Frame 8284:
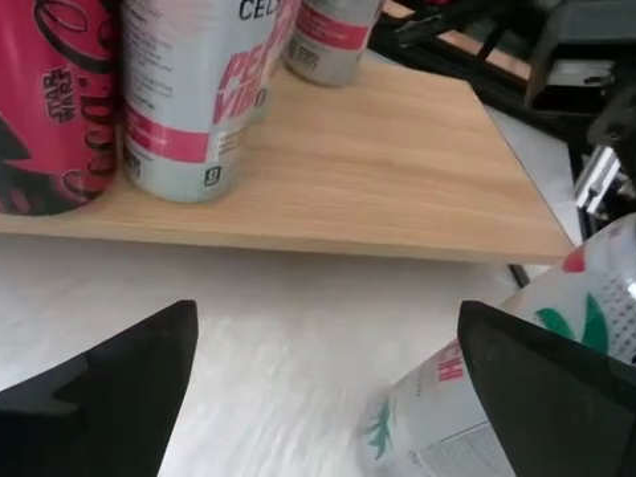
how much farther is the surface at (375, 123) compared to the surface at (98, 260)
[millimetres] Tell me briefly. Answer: My estimate is 84 millimeters.
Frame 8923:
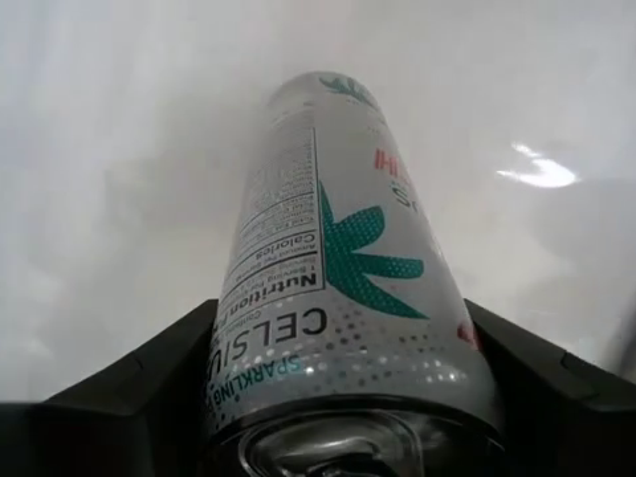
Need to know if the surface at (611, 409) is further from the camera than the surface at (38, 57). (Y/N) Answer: N
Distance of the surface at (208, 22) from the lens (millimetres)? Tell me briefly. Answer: It's about 182 millimeters away.
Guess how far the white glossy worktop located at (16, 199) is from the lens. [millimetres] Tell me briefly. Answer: Its depth is about 180 millimeters.
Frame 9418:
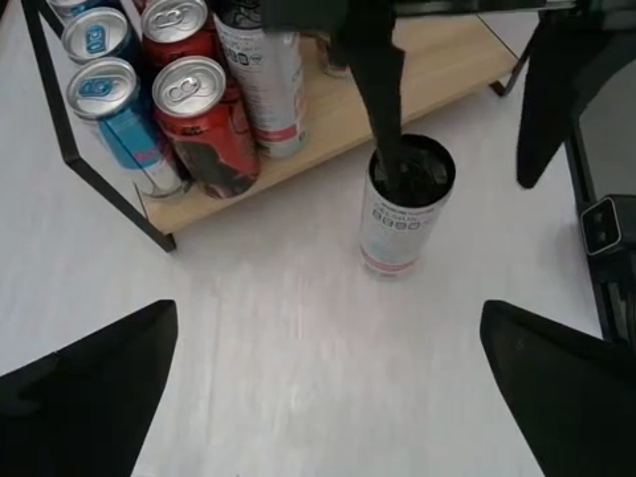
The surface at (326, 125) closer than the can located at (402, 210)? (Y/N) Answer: N
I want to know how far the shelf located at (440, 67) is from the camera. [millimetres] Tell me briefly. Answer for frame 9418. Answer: The shelf located at (440, 67) sits about 449 millimeters away.
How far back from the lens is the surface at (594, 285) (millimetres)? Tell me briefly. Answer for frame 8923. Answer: Somewhere near 287 millimeters.
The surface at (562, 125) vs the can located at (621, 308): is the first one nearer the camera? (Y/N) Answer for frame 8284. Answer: N
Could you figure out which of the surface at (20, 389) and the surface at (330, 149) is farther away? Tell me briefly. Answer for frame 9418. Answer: I'd go with the surface at (330, 149).
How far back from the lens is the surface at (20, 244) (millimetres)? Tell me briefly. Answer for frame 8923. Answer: I'd say 185 millimeters.
